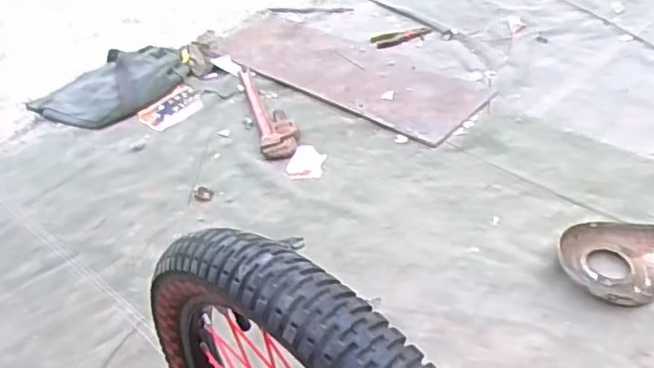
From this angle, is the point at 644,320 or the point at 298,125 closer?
the point at 644,320

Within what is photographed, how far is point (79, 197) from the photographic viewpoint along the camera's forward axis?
1130 millimetres

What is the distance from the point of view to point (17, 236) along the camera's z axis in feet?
3.66

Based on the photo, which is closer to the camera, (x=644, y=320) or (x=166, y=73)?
(x=644, y=320)

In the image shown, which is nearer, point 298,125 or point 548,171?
point 548,171

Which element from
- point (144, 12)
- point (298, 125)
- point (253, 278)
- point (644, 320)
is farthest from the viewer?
point (144, 12)

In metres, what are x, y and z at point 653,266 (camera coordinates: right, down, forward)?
(0.513, 0.129, 1.008)

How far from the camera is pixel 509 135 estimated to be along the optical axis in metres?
1.27

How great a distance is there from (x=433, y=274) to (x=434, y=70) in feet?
1.97

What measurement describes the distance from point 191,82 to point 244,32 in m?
0.25

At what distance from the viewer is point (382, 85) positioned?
1.41 meters

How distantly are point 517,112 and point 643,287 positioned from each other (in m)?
0.47

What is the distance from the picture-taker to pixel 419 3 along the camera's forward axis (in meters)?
1.70

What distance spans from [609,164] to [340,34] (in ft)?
2.31

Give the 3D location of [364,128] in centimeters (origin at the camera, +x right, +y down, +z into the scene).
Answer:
(7.6, -11.4, 131.5)

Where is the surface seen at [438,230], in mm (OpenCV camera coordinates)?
(188, 78, 1080)

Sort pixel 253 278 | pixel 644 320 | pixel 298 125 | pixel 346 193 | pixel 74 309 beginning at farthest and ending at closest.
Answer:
1. pixel 298 125
2. pixel 346 193
3. pixel 74 309
4. pixel 644 320
5. pixel 253 278

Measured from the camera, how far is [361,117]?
1341 mm

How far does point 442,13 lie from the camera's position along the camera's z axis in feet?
5.42

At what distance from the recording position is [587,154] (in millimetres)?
1229

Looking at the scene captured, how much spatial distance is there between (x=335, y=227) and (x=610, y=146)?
57.2cm

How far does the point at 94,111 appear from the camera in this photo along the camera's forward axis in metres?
1.36

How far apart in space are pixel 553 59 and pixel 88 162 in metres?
1.04
